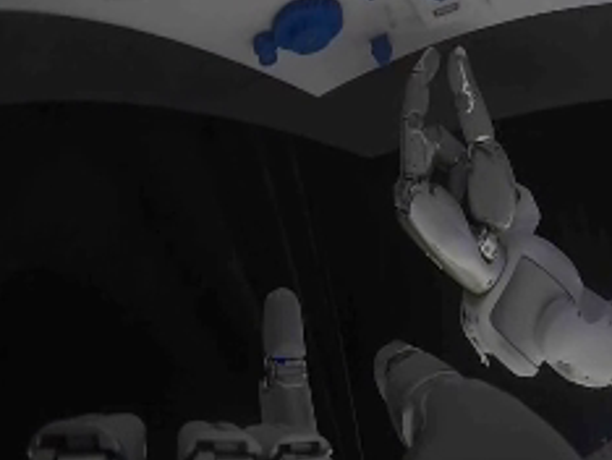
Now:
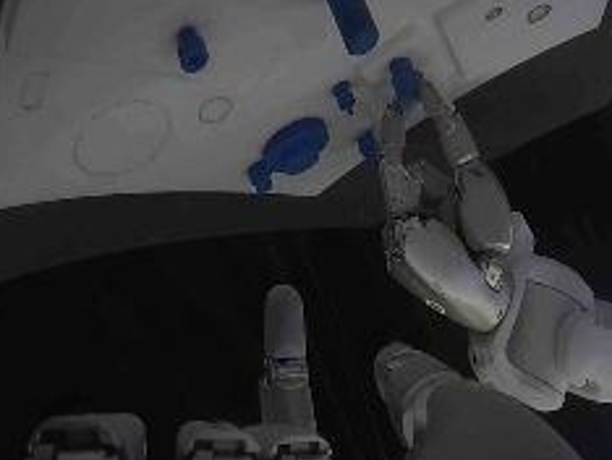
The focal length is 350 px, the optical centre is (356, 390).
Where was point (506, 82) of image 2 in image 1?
[529, 29]
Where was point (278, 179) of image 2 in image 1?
[283, 56]
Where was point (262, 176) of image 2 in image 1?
[268, 48]
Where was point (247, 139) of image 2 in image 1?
[259, 0]
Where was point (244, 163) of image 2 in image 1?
[251, 28]
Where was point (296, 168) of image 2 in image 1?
[304, 47]
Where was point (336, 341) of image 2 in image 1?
[315, 263]
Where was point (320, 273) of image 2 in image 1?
[308, 192]
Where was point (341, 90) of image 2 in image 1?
out of view
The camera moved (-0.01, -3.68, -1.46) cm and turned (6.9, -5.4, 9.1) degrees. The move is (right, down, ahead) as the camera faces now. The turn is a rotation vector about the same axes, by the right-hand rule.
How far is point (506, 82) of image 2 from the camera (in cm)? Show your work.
Same point in image 1: (529, 29)
Lens distortion: too large to triangulate
Estimated depth ≈ 34.0 cm
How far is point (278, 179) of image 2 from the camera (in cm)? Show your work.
Same point in image 1: (283, 56)
Lens distortion: too large to triangulate
Estimated depth ≈ 35.2 cm
